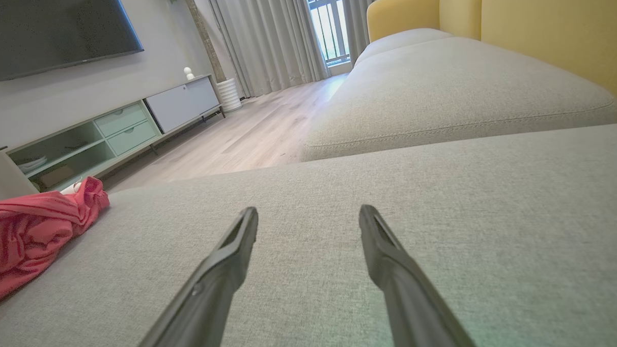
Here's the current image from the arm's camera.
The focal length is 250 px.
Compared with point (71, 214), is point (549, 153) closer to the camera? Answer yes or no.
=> yes
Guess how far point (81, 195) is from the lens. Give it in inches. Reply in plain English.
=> From the viewpoint of this photo, point (81, 195) is 13.9 inches away.
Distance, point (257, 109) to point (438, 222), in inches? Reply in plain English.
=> The distance of point (257, 109) from point (438, 222) is about 116.1 inches.
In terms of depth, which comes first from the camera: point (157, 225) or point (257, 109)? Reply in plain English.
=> Between point (157, 225) and point (257, 109), the lens is nearest to point (157, 225).
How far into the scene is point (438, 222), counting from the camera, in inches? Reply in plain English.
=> The depth of point (438, 222) is 6.7 inches.
